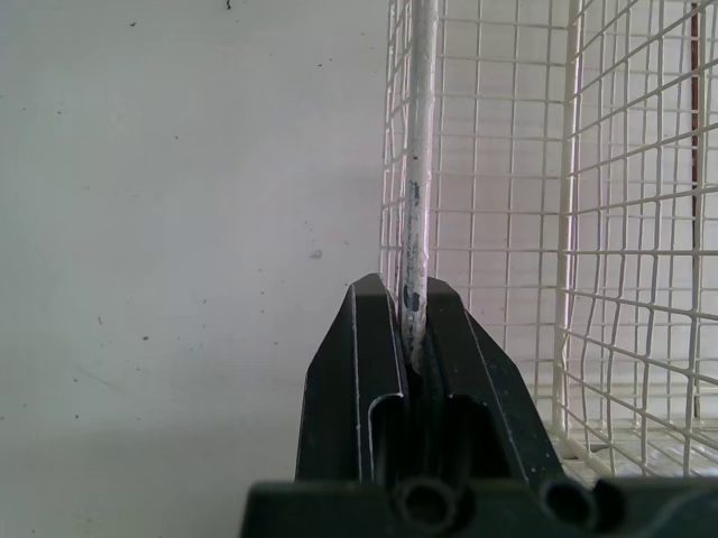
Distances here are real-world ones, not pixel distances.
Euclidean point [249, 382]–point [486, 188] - 121 mm
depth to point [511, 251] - 174 mm
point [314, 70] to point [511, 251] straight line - 105 mm
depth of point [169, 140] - 167 mm
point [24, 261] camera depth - 167 mm
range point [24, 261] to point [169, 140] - 72 mm
